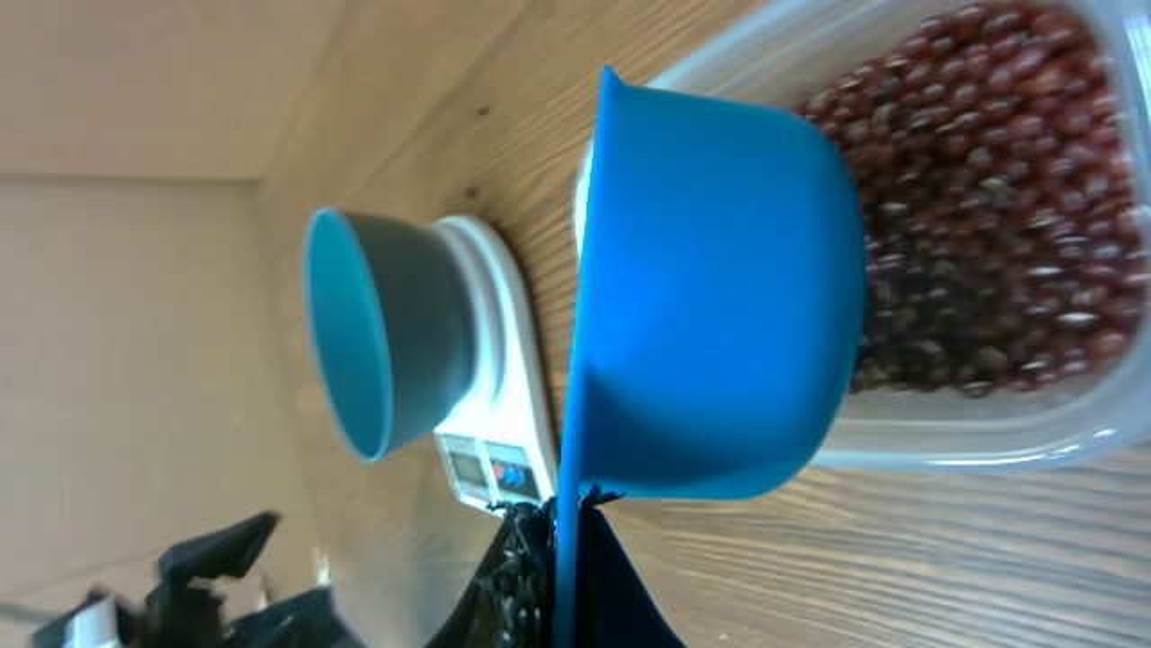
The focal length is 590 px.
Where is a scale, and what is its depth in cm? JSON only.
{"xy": [493, 434], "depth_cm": 40.5}
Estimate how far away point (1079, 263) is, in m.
0.125
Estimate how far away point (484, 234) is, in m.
0.381
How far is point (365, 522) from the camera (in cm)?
80.1
